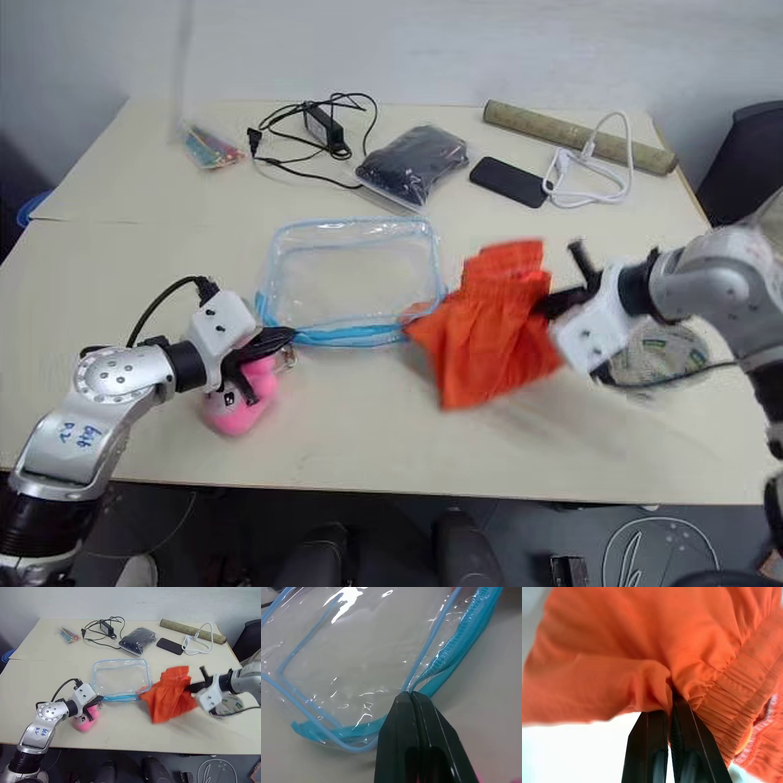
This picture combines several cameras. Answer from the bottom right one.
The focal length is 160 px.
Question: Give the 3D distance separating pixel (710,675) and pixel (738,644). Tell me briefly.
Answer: About 3.1 centimetres apart.

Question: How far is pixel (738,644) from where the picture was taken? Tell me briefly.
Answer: 10.4 centimetres or so.

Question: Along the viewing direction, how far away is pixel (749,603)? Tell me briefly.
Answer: Maybe 10.4 centimetres.

